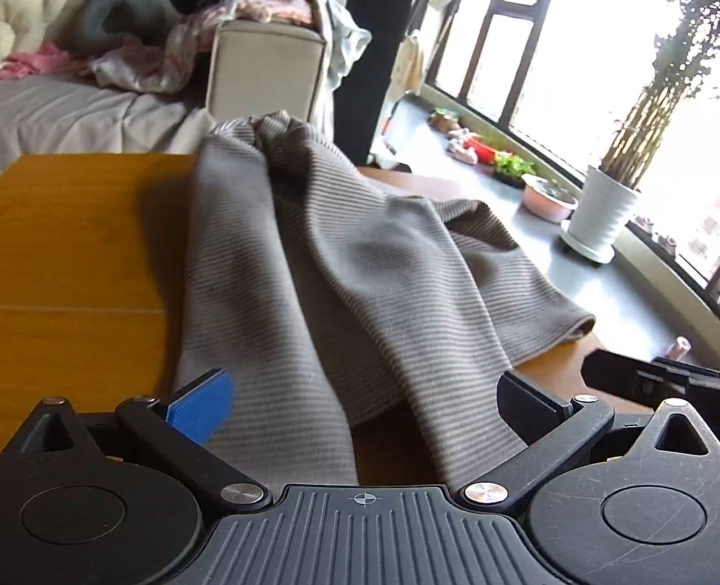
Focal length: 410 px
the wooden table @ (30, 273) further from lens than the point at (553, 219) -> no
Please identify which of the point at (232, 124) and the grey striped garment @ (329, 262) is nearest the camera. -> grey striped garment @ (329, 262)
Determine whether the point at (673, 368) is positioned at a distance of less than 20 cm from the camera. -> yes
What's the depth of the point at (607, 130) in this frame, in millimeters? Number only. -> 1983
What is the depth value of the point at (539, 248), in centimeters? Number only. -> 175.1
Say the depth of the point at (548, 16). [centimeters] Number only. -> 220.3
